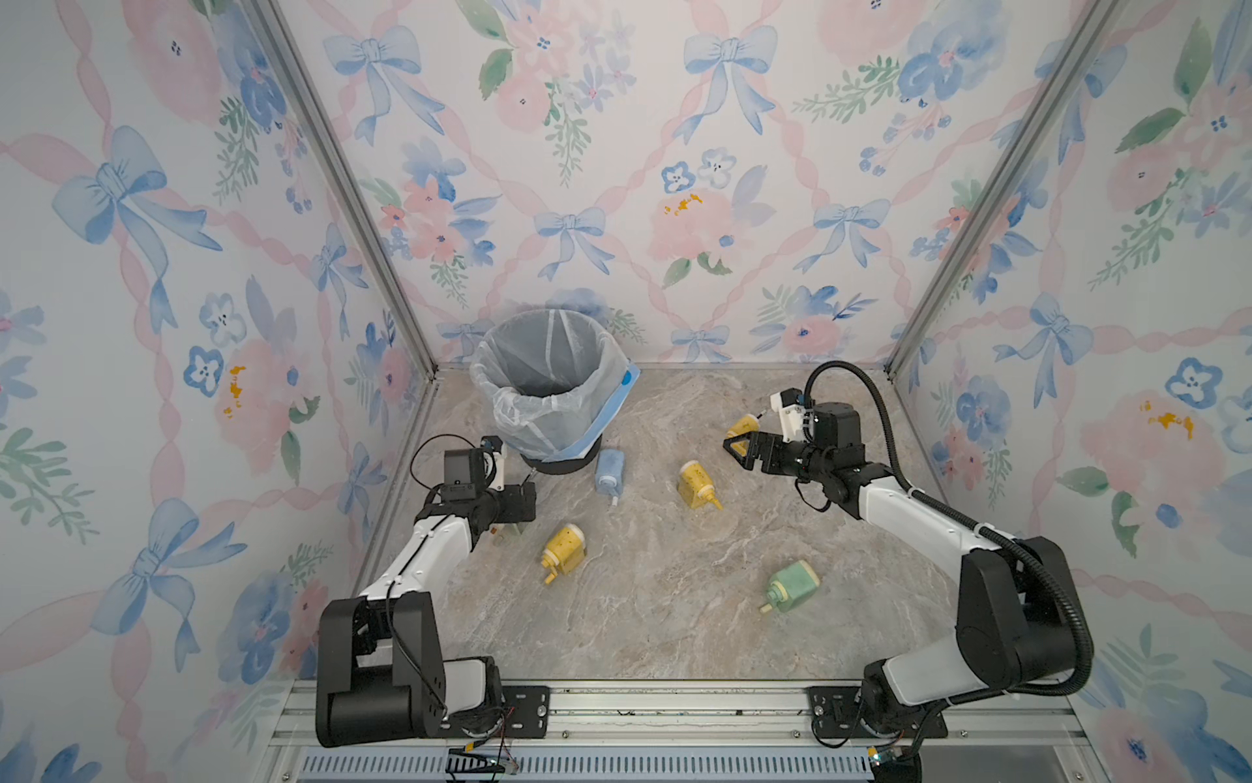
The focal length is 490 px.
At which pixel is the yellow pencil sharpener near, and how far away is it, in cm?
(565, 552), 84.8 cm
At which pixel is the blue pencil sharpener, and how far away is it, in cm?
(611, 464), 95.9 cm
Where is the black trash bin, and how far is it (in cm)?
(551, 468), 103.4 cm
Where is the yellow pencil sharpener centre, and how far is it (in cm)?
(695, 485), 93.2 cm
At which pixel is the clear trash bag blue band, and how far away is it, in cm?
(559, 378), 103.1 cm
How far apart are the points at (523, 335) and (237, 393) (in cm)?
45.1
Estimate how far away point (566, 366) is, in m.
1.01
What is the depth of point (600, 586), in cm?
88.6
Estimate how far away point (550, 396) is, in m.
0.80
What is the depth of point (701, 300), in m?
1.12
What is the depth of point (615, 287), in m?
1.09
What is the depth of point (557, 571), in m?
0.87
